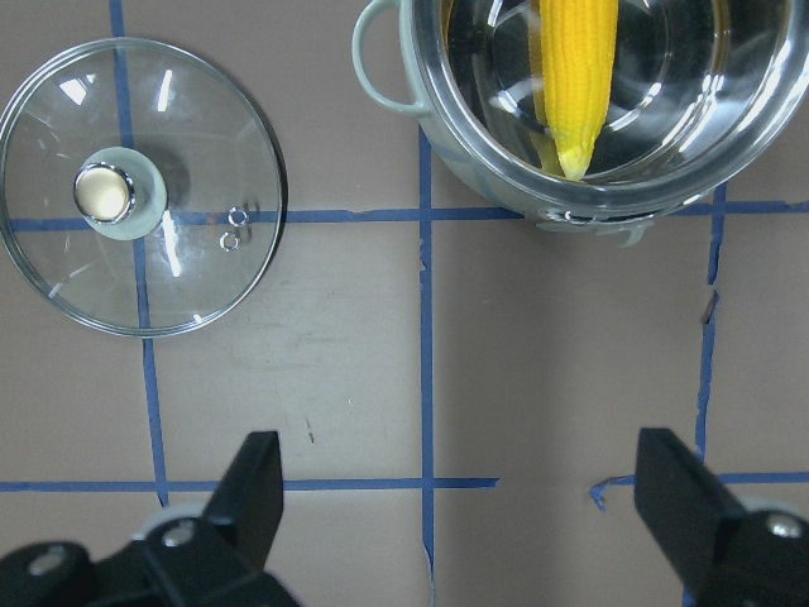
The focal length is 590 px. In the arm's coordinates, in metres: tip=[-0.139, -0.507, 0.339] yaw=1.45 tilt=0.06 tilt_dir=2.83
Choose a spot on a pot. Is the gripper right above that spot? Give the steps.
Pot: at (712, 72)
Spot straight below the gripper: (433, 287)
Error right in the picture ≈ 0.180 m
Error up in the picture ≈ 0.149 m
Picture right, in the arm's axes = (cos(yaw), sin(yaw)) = (cos(1.45), sin(1.45)) = (0.121, 0.993)
Picture up, in the arm's axes = (-sin(yaw), cos(yaw)) = (-0.993, 0.121)
Move = error right * picture right + error up * picture up = 0.180 * (0.121, 0.993) + 0.149 * (-0.993, 0.121) = (-0.126, 0.197) m
Goal = tip + move = (-0.139, -0.507) + (-0.126, 0.197) = (-0.265, -0.310) m
Distance to move = sqrt((-0.126)^2 + 0.197^2) = 0.234 m
Lined up (within 0.02 m)? 0.234 >= 0.02, so no
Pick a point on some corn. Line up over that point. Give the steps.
Corn: at (577, 28)
Spot straight below the gripper: (433, 287)
Error right in the picture ≈ 0.090 m
Error up in the picture ≈ 0.174 m
Picture right, in the arm's axes = (cos(yaw), sin(yaw)) = (cos(1.45), sin(1.45)) = (0.121, 0.993)
Picture up, in the arm's axes = (-sin(yaw), cos(yaw)) = (-0.993, 0.121)
Move = error right * picture right + error up * picture up = 0.090 * (0.121, 0.993) + 0.174 * (-0.993, 0.121) = (-0.162, 0.110) m
Goal = tip + move = (-0.139, -0.507) + (-0.162, 0.110) = (-0.301, -0.397) m
Distance to move = sqrt((-0.162)^2 + 0.110^2) = 0.196 m
Lined up already (within 0.02 m)? 0.196 >= 0.02, so no
